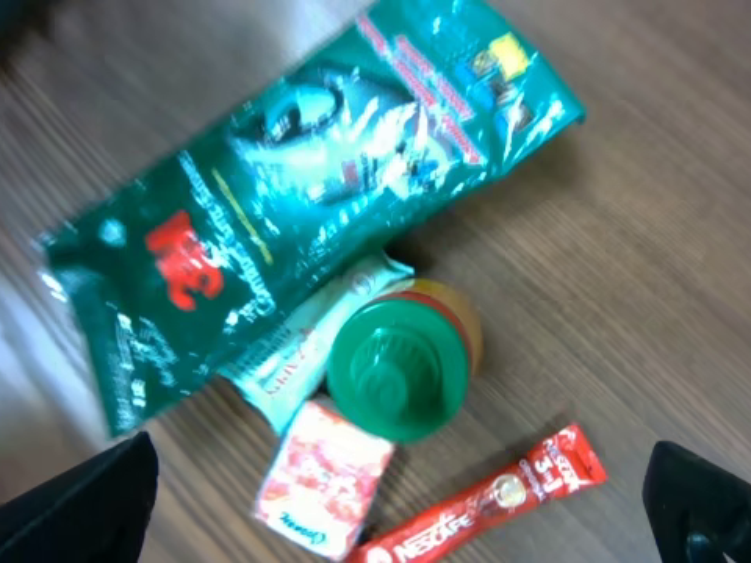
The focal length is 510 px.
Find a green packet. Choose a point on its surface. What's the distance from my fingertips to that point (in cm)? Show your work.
Where the fingertips would meet: pixel (399, 466), depth: about 9.5 cm
Green packet: pixel (413, 110), depth: about 26.3 cm
Forward = object depth - fingertip depth = 26.3 - 9.5 = 16.8 cm
Right of the fingertips: about 0.7 cm
Down from the fingertips: about -12.3 cm
Total distance = sqrt(forward^2 + right^2 + down^2) = sqrt(16.8^2 + 0.7^2 + (-12.3)^2) = 20.8 cm
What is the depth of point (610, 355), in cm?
28.6
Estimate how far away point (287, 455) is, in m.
0.273
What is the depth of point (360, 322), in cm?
15.0
